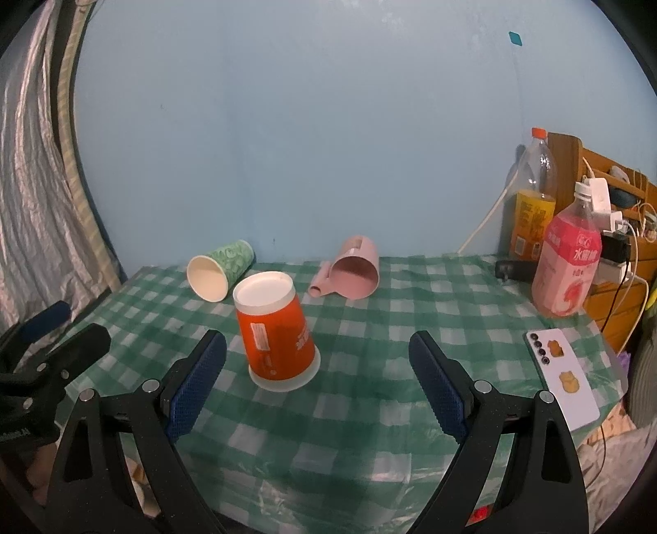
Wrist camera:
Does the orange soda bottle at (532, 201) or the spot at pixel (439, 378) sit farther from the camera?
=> The orange soda bottle at (532, 201) is farther.
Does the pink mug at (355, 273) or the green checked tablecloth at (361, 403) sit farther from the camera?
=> The pink mug is farther.
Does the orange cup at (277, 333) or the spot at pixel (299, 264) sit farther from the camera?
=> The spot at pixel (299, 264) is farther.
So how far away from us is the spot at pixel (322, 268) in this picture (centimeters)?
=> About 45.1 centimeters from the camera.
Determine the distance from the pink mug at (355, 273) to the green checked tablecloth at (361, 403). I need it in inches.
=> ~9.0 inches
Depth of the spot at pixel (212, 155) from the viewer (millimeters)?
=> That's 439 millimeters.
